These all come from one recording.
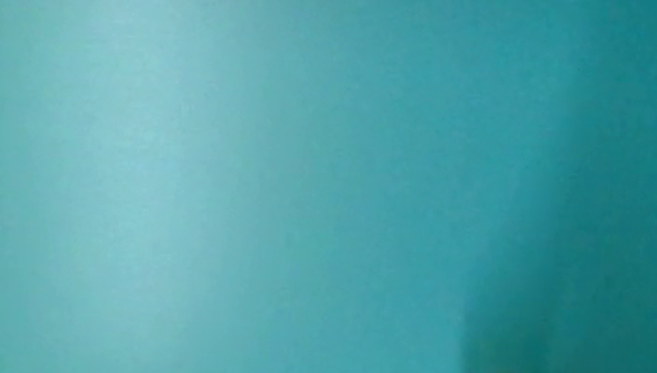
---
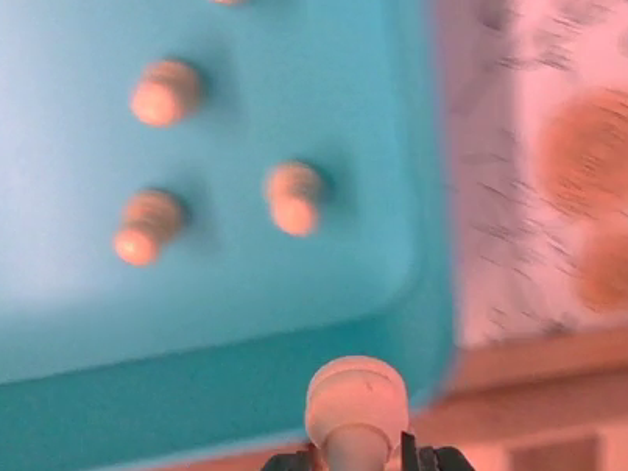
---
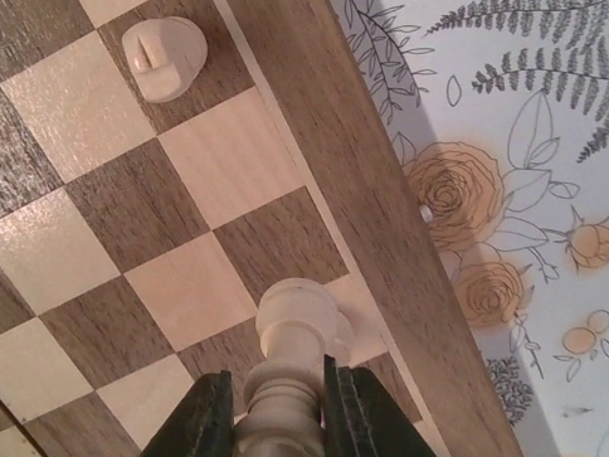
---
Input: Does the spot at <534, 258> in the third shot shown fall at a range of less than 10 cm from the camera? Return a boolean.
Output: False
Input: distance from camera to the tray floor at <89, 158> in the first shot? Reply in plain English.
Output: 12.2 cm from the camera.
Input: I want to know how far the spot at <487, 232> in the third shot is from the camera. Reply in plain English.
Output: The camera is 18.9 cm from the spot at <487, 232> in the third shot.
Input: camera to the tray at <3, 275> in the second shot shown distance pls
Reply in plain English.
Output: Around 19.9 cm.
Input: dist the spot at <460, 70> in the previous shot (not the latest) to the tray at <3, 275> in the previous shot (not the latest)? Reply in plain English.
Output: roughly 14.3 cm
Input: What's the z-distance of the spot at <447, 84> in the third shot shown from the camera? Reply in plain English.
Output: Depth: 16.9 cm.
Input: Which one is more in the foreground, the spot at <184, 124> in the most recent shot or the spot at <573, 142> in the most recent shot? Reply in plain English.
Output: It looks like the spot at <184, 124> in the most recent shot is nearer.
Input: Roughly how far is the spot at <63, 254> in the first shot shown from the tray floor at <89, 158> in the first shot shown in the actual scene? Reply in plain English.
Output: Close to 1.5 cm.
